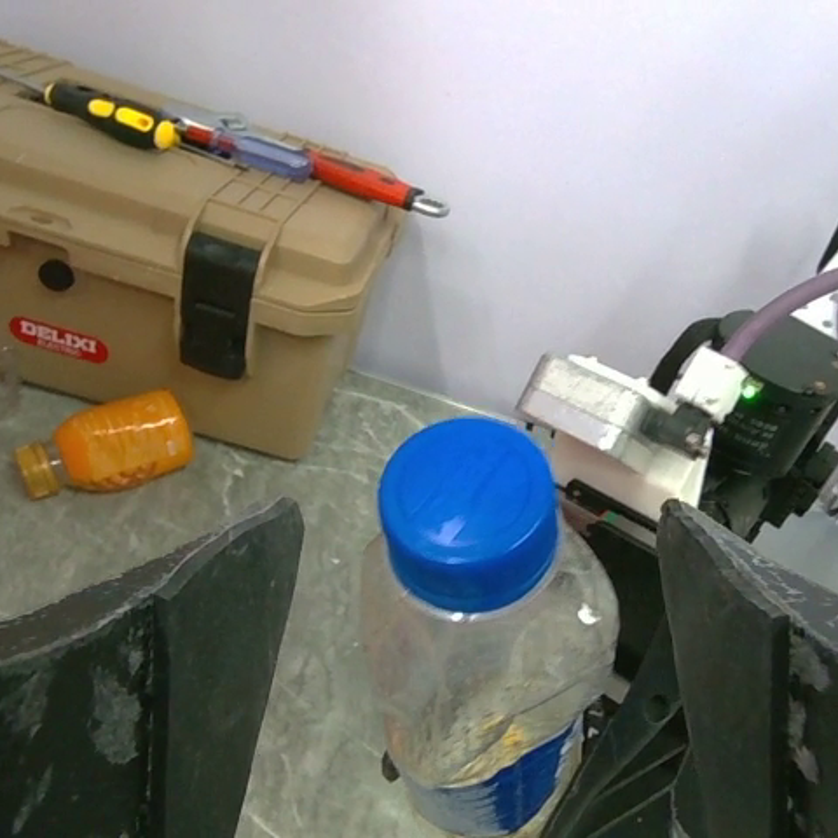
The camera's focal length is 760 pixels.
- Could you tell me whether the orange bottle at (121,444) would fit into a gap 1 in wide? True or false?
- false
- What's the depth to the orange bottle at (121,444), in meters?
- 0.56 m
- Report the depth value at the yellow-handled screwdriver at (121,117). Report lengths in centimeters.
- 56 cm
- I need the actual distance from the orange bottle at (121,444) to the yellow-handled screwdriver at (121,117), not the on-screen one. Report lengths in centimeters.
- 24 cm
